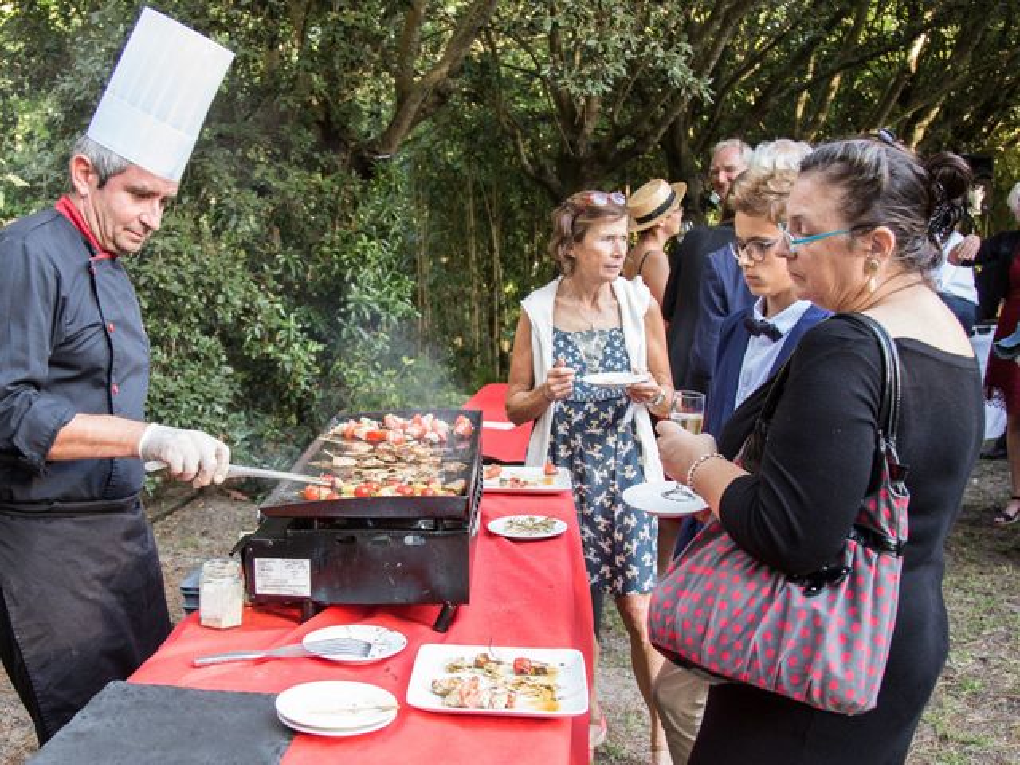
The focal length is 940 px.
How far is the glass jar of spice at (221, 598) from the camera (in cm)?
219.7
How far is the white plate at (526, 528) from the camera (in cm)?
285.9
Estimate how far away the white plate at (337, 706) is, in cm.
175.5
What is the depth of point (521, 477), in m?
3.35
